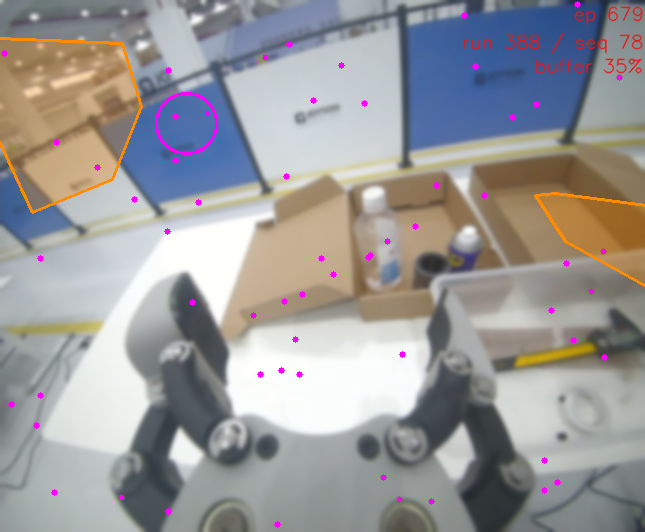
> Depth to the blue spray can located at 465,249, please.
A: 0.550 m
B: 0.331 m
B: 0.331 m
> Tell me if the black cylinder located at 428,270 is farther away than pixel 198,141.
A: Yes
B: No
B: No
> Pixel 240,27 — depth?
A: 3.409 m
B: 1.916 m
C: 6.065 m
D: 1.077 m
B: 1.916 m
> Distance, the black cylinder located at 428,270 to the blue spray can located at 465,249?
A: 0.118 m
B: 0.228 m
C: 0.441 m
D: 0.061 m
D: 0.061 m
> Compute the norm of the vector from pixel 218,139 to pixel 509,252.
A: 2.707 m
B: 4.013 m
A: 2.707 m
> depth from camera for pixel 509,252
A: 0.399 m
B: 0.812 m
A: 0.399 m
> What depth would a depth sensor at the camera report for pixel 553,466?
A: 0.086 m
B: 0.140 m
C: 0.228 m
C: 0.228 m
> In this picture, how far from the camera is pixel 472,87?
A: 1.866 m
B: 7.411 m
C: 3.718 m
A: 1.866 m
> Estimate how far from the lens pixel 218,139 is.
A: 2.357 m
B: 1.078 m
A: 2.357 m
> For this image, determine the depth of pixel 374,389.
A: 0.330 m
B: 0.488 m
A: 0.330 m
